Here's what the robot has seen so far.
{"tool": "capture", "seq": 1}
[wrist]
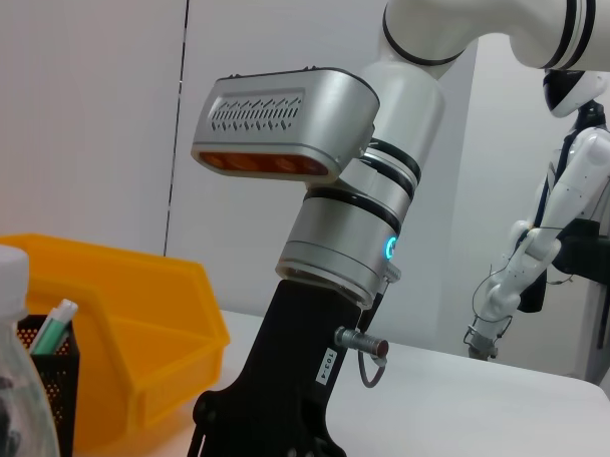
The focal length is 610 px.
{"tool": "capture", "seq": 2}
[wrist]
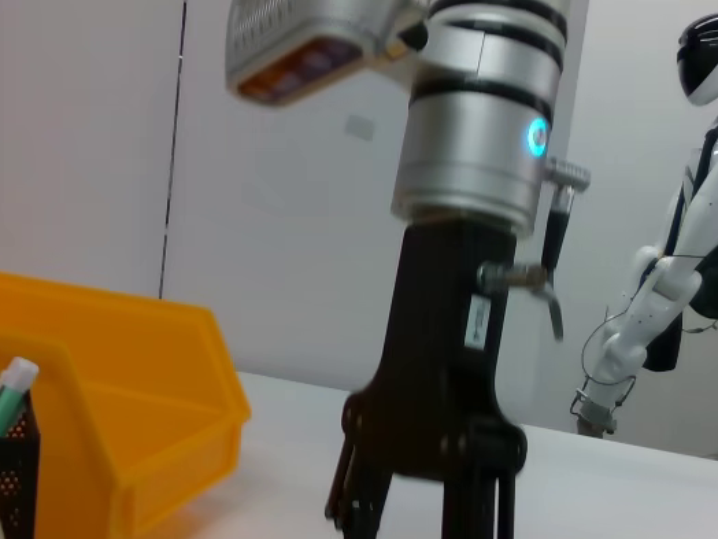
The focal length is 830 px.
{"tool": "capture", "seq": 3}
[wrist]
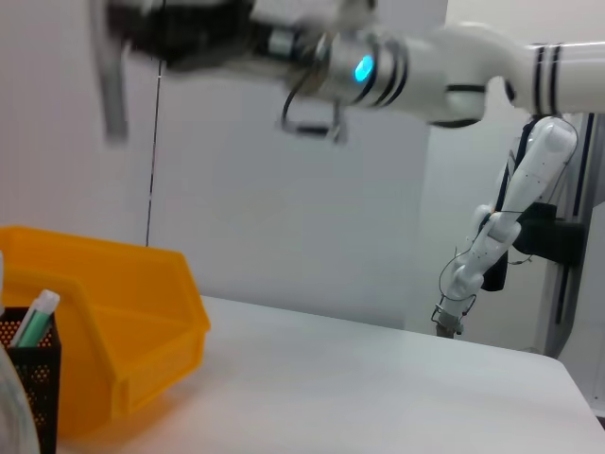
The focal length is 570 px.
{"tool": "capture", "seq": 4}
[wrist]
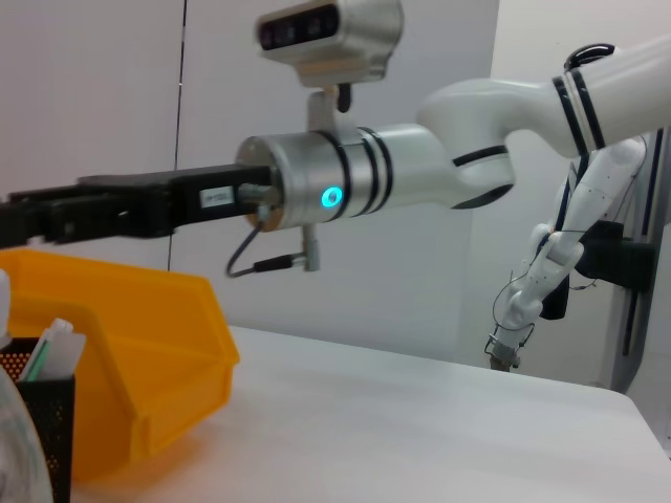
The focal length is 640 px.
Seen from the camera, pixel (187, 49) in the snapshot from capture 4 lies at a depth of 849 mm.
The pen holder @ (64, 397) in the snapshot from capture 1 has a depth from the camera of 304 mm.
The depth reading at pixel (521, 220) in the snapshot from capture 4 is 2441 mm.
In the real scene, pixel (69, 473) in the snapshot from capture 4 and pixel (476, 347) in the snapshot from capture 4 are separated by 2325 mm, point to point.
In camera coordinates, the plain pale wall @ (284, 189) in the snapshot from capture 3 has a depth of 834 mm.
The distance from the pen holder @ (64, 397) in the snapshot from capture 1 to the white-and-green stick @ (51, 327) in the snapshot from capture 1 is 53 mm.
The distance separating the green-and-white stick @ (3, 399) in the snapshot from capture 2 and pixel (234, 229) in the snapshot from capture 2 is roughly 545 mm.
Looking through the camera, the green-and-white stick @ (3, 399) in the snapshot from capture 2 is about 333 mm away.
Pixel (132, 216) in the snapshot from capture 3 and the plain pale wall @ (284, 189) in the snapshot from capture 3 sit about 233 mm from each other.
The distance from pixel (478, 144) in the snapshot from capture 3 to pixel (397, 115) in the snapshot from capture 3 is 1743 mm.
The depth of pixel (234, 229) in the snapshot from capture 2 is 870 mm.
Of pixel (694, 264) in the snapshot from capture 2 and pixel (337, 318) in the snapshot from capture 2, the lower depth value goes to pixel (337, 318) in the snapshot from capture 2.
